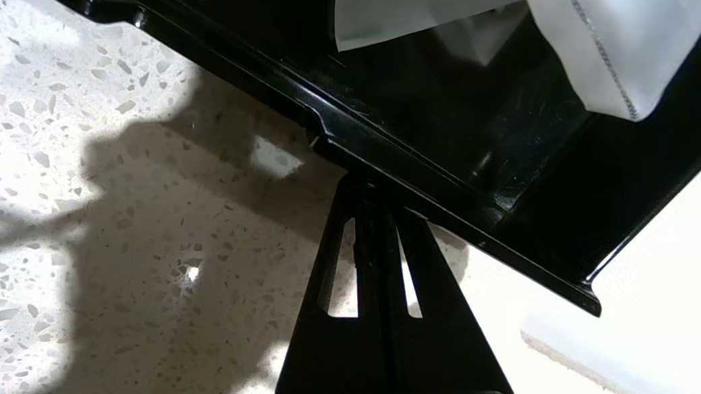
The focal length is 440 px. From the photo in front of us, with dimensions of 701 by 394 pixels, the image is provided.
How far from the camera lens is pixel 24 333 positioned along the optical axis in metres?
0.156

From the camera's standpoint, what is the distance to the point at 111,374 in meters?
0.168

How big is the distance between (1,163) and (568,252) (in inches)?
6.96

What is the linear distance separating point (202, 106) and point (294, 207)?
0.146 feet

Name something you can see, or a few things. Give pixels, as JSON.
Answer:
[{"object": "sachet", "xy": [611, 30]}]

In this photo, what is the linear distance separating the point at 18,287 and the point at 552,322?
0.207 meters

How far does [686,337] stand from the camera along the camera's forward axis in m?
0.201

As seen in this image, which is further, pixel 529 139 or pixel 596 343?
pixel 596 343

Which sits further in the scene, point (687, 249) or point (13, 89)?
point (687, 249)

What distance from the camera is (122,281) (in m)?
0.153

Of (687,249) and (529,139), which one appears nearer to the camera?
(529,139)

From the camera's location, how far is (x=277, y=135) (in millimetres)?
141

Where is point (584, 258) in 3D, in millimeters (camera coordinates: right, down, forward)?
(69, 18, 132)

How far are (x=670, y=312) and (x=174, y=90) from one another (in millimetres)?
218

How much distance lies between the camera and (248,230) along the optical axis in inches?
6.01

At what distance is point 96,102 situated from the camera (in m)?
0.129

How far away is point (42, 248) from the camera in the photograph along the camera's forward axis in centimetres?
14.5

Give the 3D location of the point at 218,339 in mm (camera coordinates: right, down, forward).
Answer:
(-51, 56, 169)
